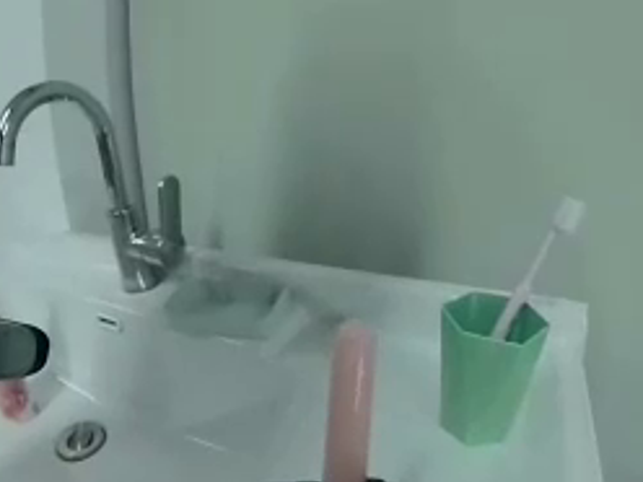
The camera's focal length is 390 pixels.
(1) Sanity check: how long is the green cup really?
Solution: About 102 mm
(2) What's the depth to the white toothbrush?
Solution: About 239 mm
(3) The green cup — how wide is it in reality?
Solution: About 58 mm
(4) How far into the scene is the green cup, counting from the camera?
Solution: About 234 mm
(5) So how far is the white toothbrush at pixel (566, 216) from the green cup at pixel (486, 377)?
Solution: About 120 mm
